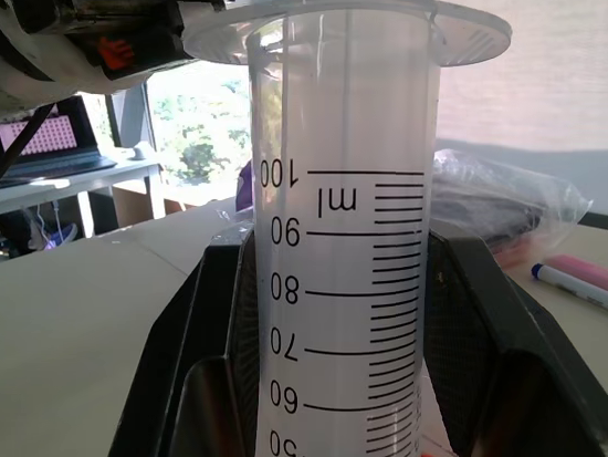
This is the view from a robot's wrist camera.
<question>I want to know how far the surface at (175,319) is from the surface at (18,106).
[a] 26.5 inches
[b] 56.4 inches
[c] 12.5 inches
[d] 5.9 inches</question>
<answer>d</answer>
<question>I want to know how far the surface at (200,291) is from the surface at (294,302).</question>
<answer>0.7 inches</answer>
<question>I want to know how far the surface at (590,138) is from the surface at (326,217).
[a] 29.7 inches
[b] 13.7 inches</question>
<answer>a</answer>
<question>Work out how far the surface at (590,138) is from the camera's viewpoint.
[a] 13.2 inches
[b] 53.7 inches
[c] 108.5 inches
[d] 26.6 inches</question>
<answer>d</answer>
